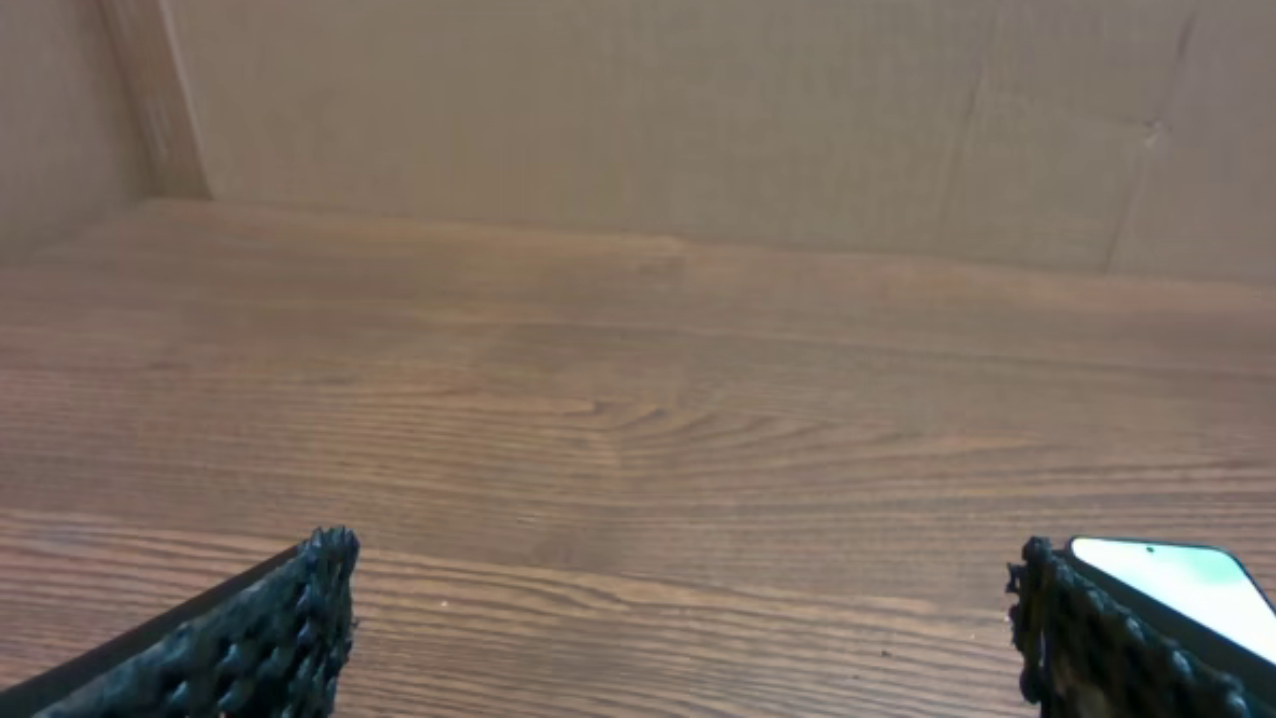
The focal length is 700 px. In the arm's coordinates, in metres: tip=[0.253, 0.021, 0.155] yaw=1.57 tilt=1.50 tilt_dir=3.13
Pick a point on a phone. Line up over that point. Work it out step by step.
Phone: pixel (1195, 578)
Spot straight below the gripper: below the picture
Offset right in the picture ≈ 0.226 m
Offset up in the picture ≈ 0.139 m
Picture right, in the arm's axes = (cos(yaw), sin(yaw)) = (cos(1.57), sin(1.57)) = (0.001, 1.000)
Picture up, in the arm's axes = (-sin(yaw), cos(yaw)) = (-1.000, 0.001)
Move = offset right × picture right + offset up × picture up = 0.226 × (0.001, 1.000) + 0.139 × (-1.000, 0.001) = (-0.139, 0.226) m
Target = tip + move = (0.253, 0.021) + (-0.139, 0.226) = (0.114, 0.247) m
Distance to move = √((-0.139)² + 0.226²) = 0.265 m
Lined up to begin with (within 0.02 m)? 0.265 ≥ 0.02, so no
